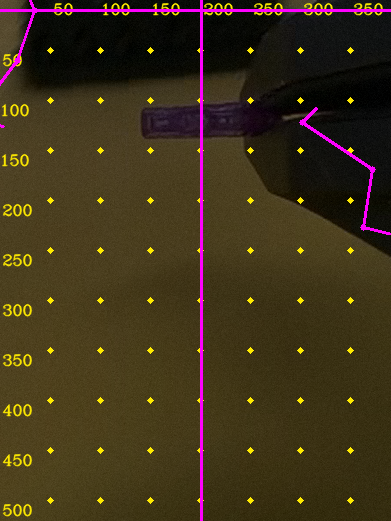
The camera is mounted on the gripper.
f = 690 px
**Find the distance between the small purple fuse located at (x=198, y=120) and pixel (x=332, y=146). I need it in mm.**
My estimate is 28 mm.

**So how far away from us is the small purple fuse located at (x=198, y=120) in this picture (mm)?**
Depth: 93 mm.

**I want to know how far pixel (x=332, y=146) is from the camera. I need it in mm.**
Close to 70 mm.

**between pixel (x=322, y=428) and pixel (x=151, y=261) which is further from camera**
Pixel (x=151, y=261) is deeper.

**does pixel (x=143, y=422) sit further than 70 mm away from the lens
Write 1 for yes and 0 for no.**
1

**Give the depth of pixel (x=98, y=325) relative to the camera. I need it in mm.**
Pixel (x=98, y=325) sits about 131 mm away.

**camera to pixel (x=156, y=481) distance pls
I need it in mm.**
Looks like 100 mm.

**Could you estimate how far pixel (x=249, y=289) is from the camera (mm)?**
About 130 mm from the camera.

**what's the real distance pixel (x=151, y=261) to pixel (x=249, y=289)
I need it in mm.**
It comes to 25 mm.

